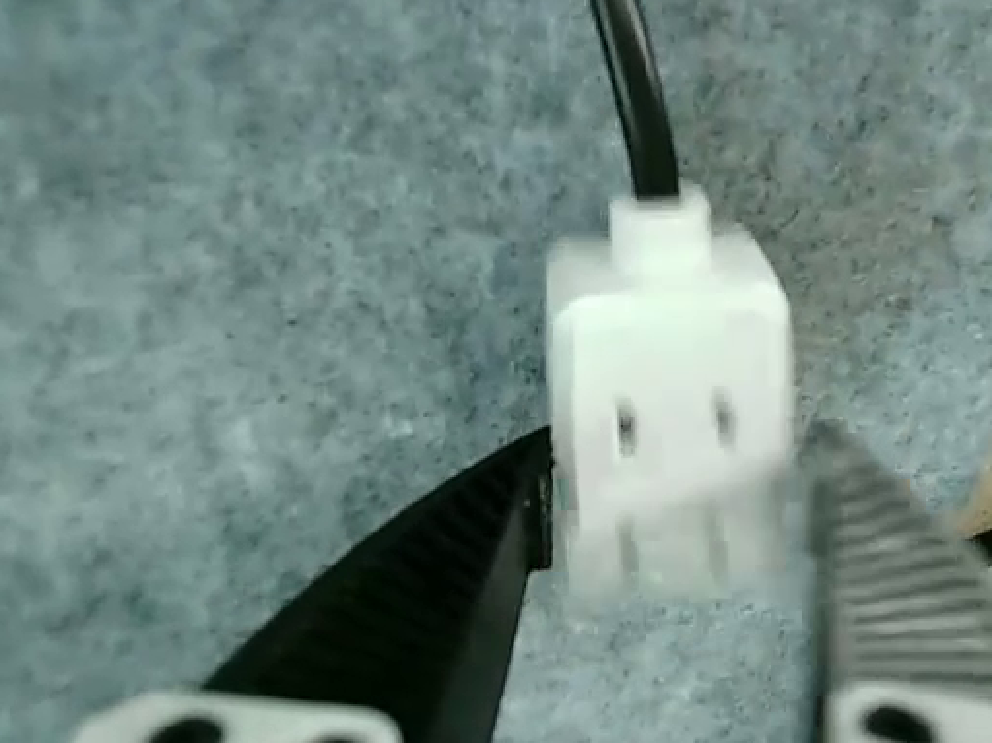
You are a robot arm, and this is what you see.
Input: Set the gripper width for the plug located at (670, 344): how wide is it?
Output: 1.2 inches.
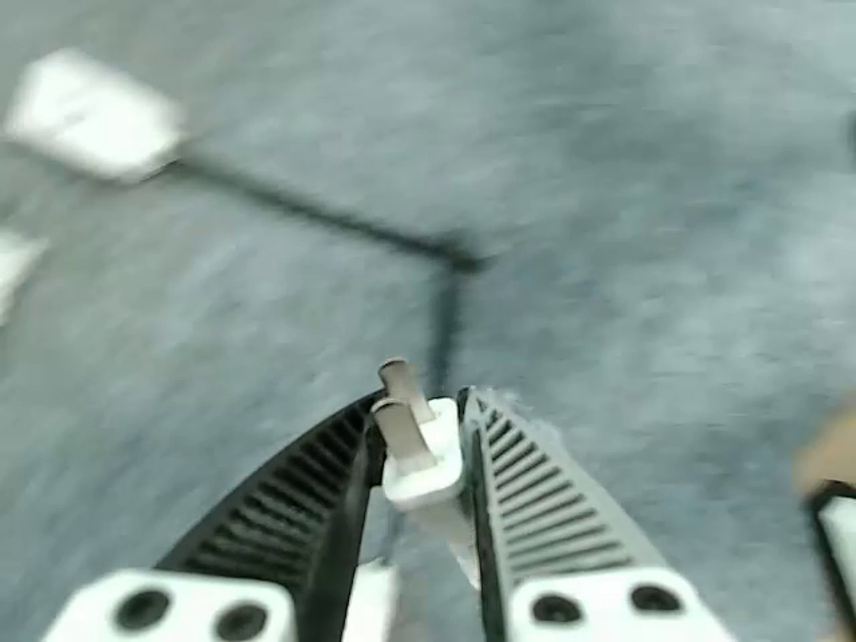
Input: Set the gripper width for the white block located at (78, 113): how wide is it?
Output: 1.7 inches.
